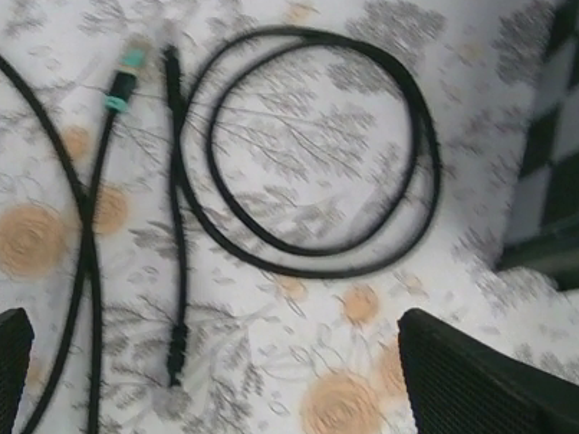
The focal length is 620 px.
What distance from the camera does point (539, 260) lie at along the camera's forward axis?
305 millimetres

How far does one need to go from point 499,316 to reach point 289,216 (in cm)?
12.0

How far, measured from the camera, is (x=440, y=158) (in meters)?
0.335

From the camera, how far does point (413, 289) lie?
32.6 cm

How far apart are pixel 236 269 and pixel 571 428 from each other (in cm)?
24.5

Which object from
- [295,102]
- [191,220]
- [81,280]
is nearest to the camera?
[81,280]

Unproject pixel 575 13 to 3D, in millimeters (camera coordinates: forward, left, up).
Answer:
(338, -146, 105)

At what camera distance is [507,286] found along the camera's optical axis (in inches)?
13.12

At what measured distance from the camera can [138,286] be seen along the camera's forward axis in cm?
30.9

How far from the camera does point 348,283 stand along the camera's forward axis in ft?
1.059

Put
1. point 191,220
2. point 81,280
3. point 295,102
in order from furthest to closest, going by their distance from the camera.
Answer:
point 295,102, point 191,220, point 81,280

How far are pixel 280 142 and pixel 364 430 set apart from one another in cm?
15.4

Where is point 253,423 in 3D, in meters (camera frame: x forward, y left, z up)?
(0.302, 0.018, -0.102)

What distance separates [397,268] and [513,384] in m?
0.230

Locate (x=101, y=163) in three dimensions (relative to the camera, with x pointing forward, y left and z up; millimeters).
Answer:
(305, 95, 27)

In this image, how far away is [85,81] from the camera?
328mm

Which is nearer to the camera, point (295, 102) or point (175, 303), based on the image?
point (175, 303)

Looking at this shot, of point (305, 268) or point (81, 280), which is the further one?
point (305, 268)

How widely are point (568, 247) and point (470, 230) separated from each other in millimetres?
68

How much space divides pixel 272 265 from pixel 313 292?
0.084 ft

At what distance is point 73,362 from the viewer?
0.296 meters

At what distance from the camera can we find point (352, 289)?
1.057 ft
